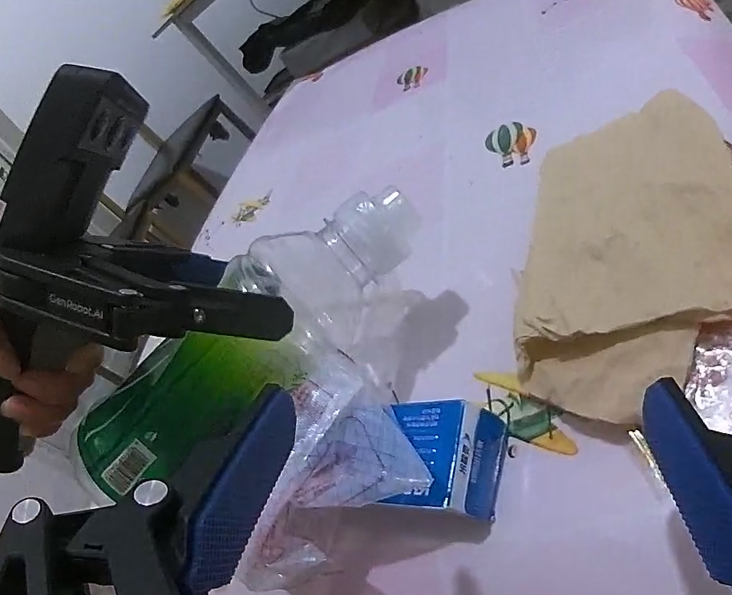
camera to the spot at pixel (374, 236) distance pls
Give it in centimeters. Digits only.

22.9

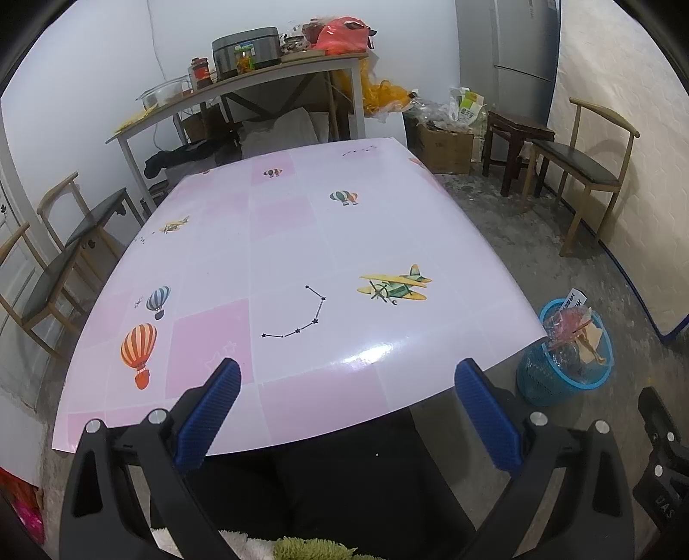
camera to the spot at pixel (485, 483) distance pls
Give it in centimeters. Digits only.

42.9

